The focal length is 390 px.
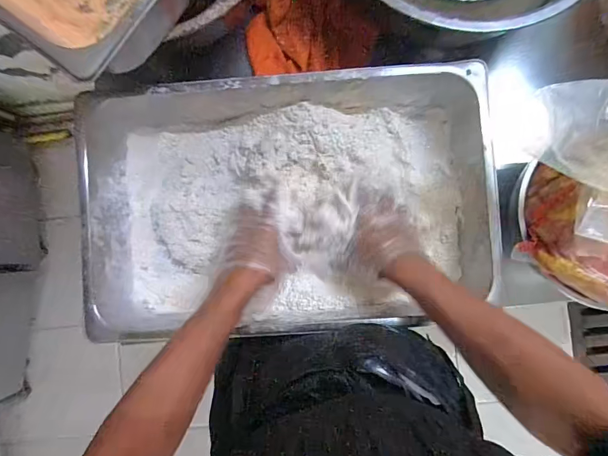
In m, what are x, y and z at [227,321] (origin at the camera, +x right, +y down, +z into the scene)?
(-0.083, 0.102, 0.413)

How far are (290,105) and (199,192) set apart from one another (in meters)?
0.187

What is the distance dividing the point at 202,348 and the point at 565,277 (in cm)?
40.7

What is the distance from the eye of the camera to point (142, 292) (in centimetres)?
56.3

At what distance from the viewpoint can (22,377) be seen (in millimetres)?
1243

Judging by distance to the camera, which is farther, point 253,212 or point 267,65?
point 267,65

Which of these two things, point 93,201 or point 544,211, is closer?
point 544,211

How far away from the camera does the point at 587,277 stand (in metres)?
0.428

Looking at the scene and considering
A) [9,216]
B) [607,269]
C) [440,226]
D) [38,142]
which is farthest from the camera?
[38,142]

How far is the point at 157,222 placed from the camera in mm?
584

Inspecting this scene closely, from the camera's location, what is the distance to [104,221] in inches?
20.36

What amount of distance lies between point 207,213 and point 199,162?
0.259 ft

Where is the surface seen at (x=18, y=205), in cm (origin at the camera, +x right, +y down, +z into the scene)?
(-88.9, -7.0, 118.6)

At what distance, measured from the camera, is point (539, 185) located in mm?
490

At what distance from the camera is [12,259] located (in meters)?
1.161

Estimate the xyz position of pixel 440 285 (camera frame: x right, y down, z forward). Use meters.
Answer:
(0.142, 0.060, 0.401)

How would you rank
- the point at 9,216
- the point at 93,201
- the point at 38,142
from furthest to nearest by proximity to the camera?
the point at 38,142 → the point at 9,216 → the point at 93,201

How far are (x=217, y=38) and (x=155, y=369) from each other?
0.461 metres

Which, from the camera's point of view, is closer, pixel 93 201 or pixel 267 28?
pixel 93 201

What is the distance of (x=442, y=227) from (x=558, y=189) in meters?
0.149

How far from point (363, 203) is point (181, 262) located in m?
0.286

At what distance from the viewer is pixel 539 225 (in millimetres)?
445

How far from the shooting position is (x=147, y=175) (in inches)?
22.93
